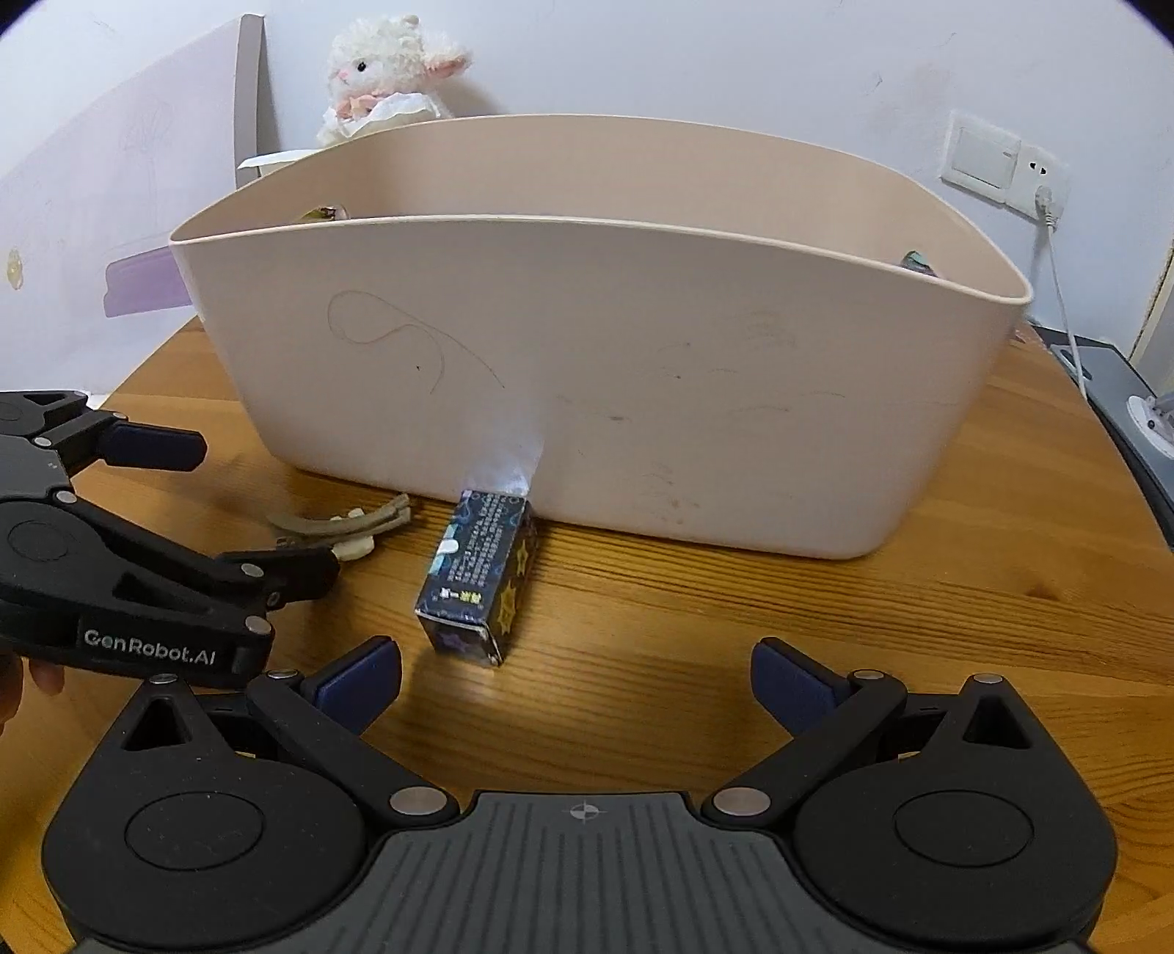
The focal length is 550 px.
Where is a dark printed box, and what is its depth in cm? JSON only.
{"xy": [467, 607], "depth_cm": 15.2}
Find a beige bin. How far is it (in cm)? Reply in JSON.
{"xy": [646, 326], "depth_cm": 11.9}
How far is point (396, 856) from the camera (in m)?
0.047
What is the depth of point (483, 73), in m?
0.429
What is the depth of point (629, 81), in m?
0.418
